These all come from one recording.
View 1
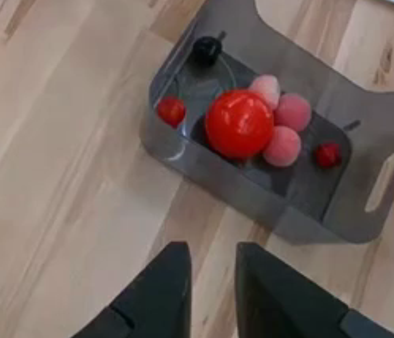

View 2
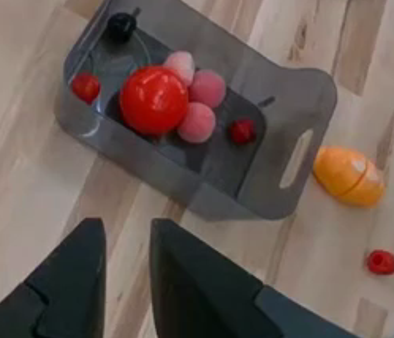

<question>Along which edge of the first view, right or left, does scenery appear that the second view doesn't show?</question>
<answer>Left.</answer>
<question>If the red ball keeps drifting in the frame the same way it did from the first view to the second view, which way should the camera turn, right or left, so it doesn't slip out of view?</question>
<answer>Left.</answer>
